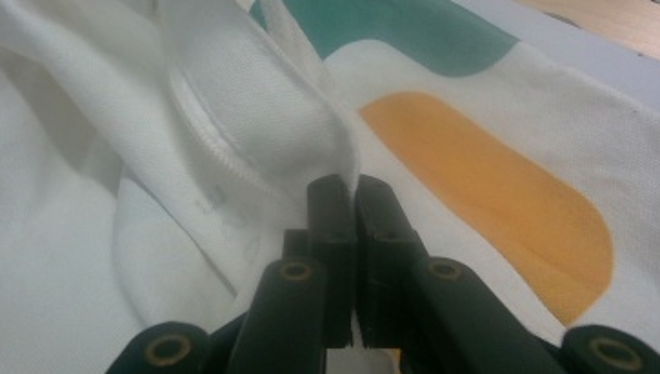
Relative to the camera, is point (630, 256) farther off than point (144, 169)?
yes
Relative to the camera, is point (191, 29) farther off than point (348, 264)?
yes
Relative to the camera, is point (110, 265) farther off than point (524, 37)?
no
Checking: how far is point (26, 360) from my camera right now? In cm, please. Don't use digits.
thirteen centimetres
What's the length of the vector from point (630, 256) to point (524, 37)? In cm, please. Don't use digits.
fourteen centimetres
